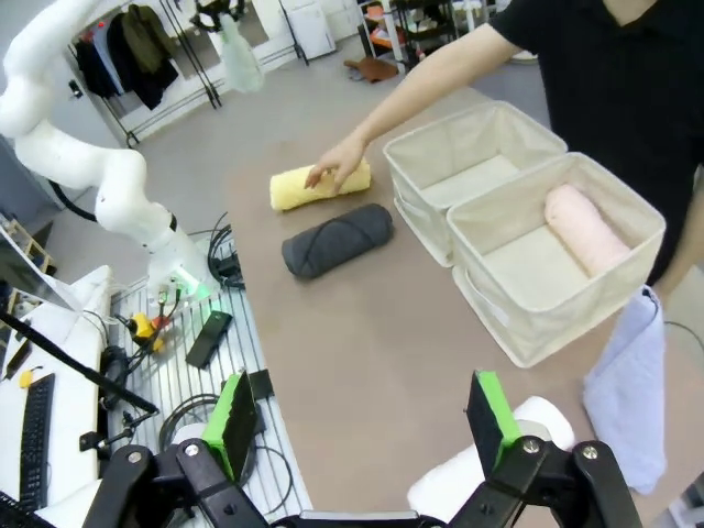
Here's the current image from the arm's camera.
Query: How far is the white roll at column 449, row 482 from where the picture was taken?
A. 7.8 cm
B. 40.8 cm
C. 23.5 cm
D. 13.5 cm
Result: B.
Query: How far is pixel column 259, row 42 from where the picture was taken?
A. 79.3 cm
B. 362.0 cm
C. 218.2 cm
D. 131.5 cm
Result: B.
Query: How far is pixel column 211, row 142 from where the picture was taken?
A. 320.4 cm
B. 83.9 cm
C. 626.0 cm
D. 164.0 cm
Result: A.
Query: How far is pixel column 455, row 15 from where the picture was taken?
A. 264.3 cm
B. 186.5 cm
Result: A.
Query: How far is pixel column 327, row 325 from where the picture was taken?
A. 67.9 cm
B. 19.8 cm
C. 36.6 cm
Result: A.
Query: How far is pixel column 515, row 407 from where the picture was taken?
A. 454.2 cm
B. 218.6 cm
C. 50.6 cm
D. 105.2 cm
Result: C.
